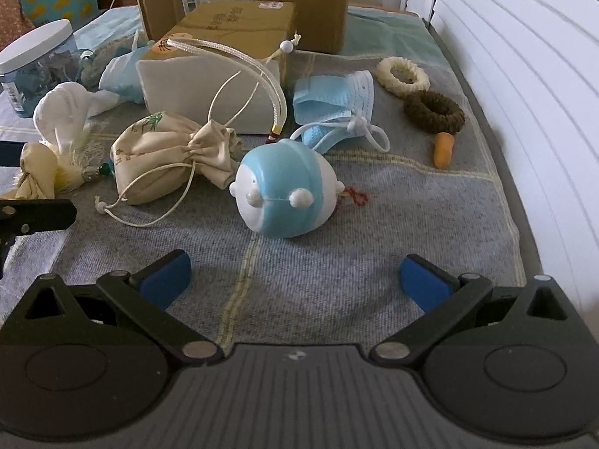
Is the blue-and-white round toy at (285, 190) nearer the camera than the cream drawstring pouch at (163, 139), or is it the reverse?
the blue-and-white round toy

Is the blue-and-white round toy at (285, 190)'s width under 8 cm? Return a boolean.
true

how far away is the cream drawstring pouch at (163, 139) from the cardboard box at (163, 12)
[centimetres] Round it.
21 cm

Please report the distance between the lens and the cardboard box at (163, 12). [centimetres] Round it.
30 cm

